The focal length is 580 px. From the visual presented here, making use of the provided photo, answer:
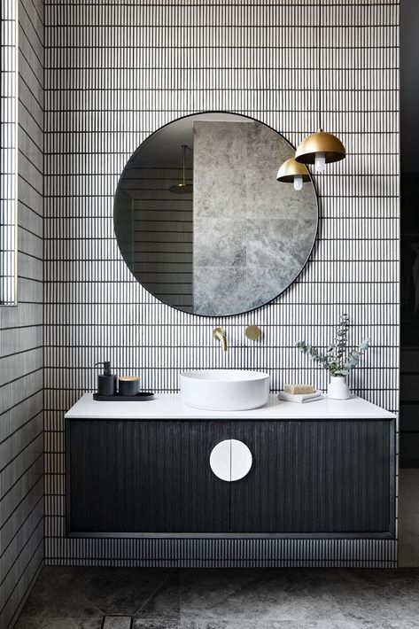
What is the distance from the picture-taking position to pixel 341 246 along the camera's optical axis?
2.67 meters

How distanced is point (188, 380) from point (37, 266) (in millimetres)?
855

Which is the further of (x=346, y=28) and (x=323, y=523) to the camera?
(x=346, y=28)

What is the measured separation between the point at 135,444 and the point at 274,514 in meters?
0.59

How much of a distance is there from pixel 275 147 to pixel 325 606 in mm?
1959

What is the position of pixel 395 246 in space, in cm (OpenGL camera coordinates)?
(86, 31, -268)

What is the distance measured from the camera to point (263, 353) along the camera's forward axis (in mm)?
2688

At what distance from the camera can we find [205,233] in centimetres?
264

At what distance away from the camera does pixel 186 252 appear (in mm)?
2633

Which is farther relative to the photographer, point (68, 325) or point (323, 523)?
point (68, 325)

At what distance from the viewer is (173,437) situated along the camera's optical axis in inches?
85.7

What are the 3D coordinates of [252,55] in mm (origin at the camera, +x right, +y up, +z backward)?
(195, 1187, -2656)

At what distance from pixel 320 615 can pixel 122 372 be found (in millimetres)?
1290

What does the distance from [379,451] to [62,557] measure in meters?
1.51

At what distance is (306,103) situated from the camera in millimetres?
2662

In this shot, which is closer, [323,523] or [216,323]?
[323,523]

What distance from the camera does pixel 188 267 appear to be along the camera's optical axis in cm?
264

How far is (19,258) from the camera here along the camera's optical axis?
7.32ft

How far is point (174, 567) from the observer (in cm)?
262

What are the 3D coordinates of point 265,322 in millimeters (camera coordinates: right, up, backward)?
(258, -39, -2680)

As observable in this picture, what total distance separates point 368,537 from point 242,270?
1230mm
